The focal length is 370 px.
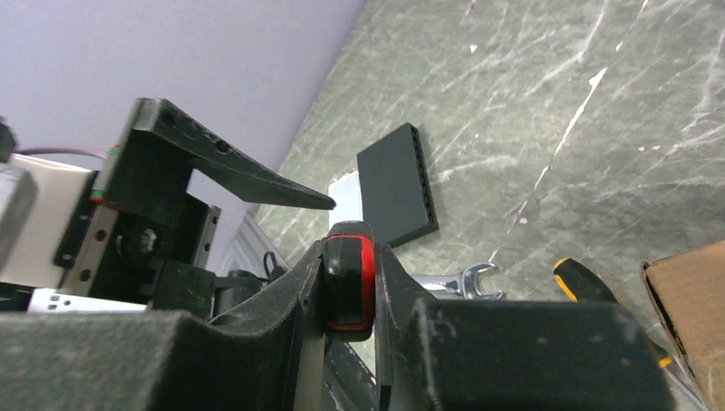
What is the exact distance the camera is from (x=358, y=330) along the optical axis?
0.402 ft

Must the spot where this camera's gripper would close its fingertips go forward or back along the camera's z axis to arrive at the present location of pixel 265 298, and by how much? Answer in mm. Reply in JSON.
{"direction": "back", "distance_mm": 62}

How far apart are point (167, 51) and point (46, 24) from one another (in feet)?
0.486

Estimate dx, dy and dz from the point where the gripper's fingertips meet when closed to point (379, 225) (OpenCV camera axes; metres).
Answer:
(0.019, 0.010, 0.346)

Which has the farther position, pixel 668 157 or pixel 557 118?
pixel 557 118

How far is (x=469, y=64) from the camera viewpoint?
50.2 centimetres

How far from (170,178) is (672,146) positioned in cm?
39.4

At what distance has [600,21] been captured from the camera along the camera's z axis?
394 millimetres

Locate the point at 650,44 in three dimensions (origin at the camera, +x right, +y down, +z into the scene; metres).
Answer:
(0.271, -0.153, 0.353)

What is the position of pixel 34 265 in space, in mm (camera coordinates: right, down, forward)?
(-155, 28, 170)

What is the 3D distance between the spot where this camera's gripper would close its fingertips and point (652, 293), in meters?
0.127

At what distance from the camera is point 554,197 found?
37.4 centimetres

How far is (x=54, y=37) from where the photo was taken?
0.512 metres

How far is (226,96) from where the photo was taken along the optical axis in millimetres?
675

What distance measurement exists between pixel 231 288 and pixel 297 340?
45.6 centimetres

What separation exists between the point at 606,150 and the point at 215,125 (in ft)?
2.017

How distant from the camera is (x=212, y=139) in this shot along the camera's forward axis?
0.220 m

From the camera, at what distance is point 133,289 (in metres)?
0.209

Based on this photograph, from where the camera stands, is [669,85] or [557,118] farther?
[557,118]

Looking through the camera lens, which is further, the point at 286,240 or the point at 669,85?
the point at 286,240

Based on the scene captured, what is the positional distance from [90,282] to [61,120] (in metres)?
0.516

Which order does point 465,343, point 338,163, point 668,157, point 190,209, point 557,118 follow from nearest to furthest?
point 465,343 → point 190,209 → point 668,157 → point 557,118 → point 338,163

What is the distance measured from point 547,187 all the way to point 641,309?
136mm

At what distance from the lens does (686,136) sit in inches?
12.31

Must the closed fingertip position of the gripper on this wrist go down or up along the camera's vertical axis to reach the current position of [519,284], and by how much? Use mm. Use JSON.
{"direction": "down", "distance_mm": 63}

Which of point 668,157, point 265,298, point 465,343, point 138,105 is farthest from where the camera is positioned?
point 668,157

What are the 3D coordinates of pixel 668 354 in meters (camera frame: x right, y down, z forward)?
(0.225, 0.114, 0.276)
